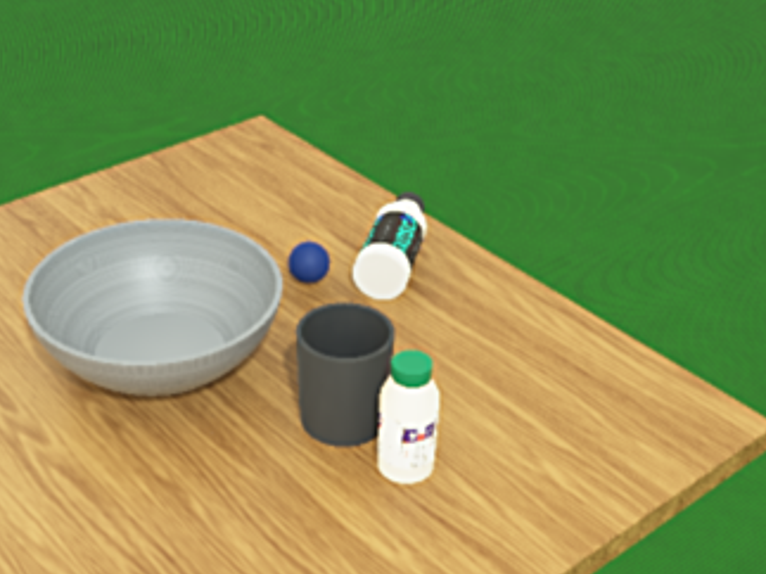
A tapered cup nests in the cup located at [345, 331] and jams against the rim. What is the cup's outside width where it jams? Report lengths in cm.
6.8 centimeters

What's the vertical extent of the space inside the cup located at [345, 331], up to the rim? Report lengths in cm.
8.6 centimeters

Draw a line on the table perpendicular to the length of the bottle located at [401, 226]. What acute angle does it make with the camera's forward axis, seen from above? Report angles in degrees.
77 deg

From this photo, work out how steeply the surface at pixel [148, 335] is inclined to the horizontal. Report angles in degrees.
0 deg

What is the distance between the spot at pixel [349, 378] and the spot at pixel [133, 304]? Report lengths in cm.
26.4 centimeters

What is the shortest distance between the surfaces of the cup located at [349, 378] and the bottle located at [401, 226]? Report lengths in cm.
13.5 centimeters

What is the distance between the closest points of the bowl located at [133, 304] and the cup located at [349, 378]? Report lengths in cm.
3.3 centimeters

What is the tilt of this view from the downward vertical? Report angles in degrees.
56 deg

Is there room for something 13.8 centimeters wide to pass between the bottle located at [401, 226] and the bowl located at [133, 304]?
no

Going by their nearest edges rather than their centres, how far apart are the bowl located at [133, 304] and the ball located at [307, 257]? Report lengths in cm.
6.0 centimeters

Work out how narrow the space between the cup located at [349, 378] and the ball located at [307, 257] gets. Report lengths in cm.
14.5 centimeters

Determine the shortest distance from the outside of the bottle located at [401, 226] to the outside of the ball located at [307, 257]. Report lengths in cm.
2.5 centimeters

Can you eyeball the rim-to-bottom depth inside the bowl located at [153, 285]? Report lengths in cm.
6.7 centimeters

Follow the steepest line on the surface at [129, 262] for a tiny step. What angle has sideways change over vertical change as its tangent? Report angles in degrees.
33 deg

